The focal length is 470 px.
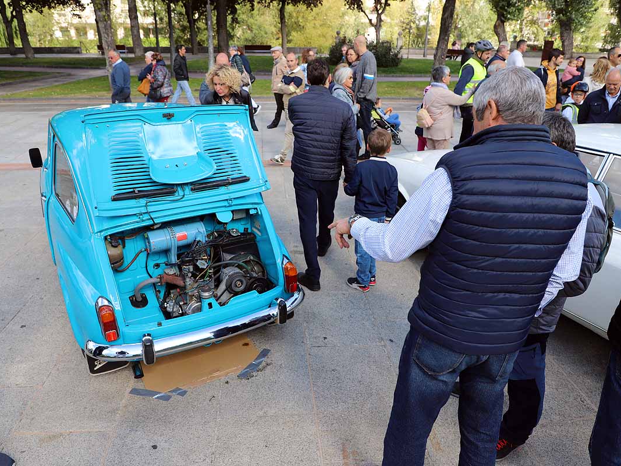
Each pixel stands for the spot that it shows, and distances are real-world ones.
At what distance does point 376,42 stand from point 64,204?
1103 inches

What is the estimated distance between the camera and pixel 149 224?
3.54 meters

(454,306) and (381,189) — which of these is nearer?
(454,306)

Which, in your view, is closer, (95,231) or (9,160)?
(95,231)

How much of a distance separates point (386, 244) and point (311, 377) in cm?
190

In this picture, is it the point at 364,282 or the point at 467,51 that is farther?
the point at 467,51

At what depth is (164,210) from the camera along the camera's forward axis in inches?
140

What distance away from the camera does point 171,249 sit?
150 inches

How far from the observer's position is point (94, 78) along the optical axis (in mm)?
21637

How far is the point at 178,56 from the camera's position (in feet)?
43.8

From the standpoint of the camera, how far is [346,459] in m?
2.89

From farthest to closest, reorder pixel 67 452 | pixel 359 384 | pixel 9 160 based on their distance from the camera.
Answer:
1. pixel 9 160
2. pixel 359 384
3. pixel 67 452

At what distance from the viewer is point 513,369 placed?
2663 mm

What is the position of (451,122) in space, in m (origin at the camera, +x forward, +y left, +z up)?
(6.88, -2.05, 1.61)

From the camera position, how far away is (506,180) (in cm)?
176

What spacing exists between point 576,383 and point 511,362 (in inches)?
77.6

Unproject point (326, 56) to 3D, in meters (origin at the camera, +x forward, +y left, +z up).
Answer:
(31.33, -1.04, 11.75)

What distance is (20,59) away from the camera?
3513cm

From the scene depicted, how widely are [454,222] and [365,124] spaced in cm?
751

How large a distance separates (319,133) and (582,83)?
5.73 meters

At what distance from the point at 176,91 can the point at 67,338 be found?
10013 mm

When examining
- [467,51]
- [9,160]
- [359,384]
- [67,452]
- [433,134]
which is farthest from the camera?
[467,51]

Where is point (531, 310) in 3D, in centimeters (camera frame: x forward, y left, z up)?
(202, -94, -33)
